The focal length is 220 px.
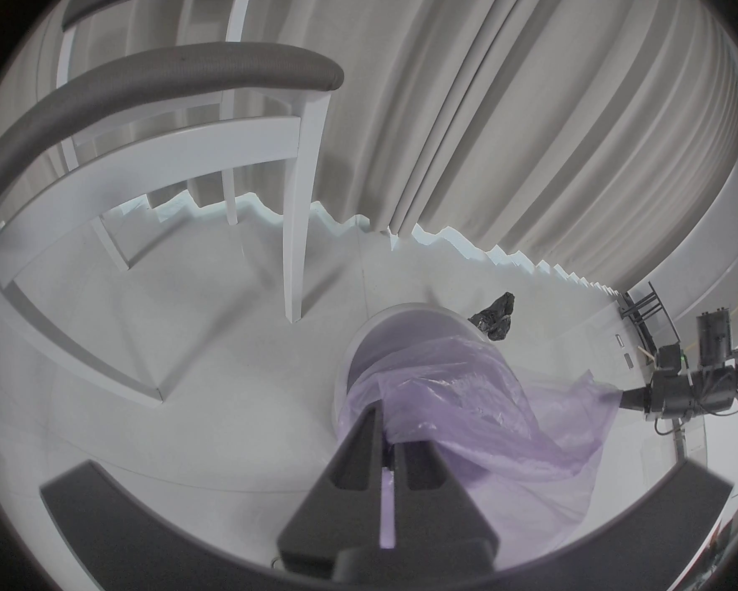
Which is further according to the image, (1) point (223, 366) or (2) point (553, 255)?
(2) point (553, 255)

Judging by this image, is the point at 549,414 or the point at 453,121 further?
the point at 549,414

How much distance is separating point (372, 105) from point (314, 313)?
19.78 inches

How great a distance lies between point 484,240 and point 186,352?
3.263ft

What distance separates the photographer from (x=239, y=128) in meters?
0.131

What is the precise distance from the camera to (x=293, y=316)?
1.462 feet

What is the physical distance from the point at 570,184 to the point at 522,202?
23.3 cm

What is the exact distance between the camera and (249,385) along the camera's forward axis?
367mm

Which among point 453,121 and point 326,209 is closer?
point 453,121

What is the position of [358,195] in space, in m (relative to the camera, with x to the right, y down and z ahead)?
(-0.034, -0.314, 0.643)

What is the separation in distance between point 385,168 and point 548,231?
0.851 metres

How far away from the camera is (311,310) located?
49.8cm

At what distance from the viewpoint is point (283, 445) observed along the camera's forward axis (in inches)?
12.80

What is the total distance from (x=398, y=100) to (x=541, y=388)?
945 mm

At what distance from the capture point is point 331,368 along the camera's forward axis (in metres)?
0.434

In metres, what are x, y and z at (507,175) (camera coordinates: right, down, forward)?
(0.479, -0.419, 0.605)

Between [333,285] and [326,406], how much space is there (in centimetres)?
29.4

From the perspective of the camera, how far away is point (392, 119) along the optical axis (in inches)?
18.58

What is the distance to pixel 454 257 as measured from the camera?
79.8cm

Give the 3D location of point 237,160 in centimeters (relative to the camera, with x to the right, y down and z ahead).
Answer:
(-11.5, -11.5, 15.1)

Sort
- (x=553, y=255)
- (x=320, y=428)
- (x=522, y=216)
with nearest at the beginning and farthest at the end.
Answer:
(x=320, y=428)
(x=522, y=216)
(x=553, y=255)

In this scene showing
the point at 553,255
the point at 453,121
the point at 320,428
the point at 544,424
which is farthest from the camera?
the point at 553,255

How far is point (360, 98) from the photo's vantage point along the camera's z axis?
1.296 feet
